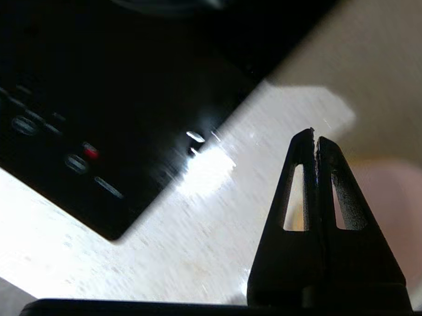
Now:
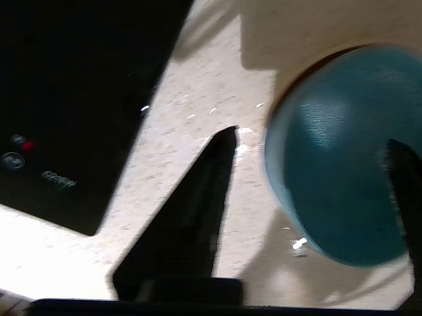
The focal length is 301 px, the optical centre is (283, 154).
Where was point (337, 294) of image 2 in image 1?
out of view
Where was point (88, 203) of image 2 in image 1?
[121, 212]
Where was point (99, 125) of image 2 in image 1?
[158, 151]
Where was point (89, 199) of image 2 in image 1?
[123, 209]
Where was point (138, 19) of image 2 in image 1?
[219, 81]
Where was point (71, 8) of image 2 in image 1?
[172, 62]
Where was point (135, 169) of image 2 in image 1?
[173, 192]
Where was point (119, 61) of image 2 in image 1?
[193, 107]
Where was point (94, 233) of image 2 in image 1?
[114, 240]
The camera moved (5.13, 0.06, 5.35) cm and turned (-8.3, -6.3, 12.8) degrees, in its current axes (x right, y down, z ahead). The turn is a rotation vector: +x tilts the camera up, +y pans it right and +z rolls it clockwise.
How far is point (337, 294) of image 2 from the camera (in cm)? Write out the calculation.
Same point in image 1: out of view, so can't triangulate
Estimated depth ~ 30.7 cm
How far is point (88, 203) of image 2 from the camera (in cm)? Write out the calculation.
Same point in image 1: (121, 212)
Lens distortion: small
With the camera's turn undone = (121, 212) rotated by (8.3, 6.3, -12.8) degrees = (175, 195)
Shift in x = 175 - 88 = 87 px
Pixels from centre = 175 - 283 = -108 px
Depth = (focal length * move right - pixels from centre * move ahead) / shift = (301 * 5.13 - (-108) * 5.35) / 87 = (1544.13 - (-577.8)) / 87 = 2121.93 / 87 = 24.4 cm
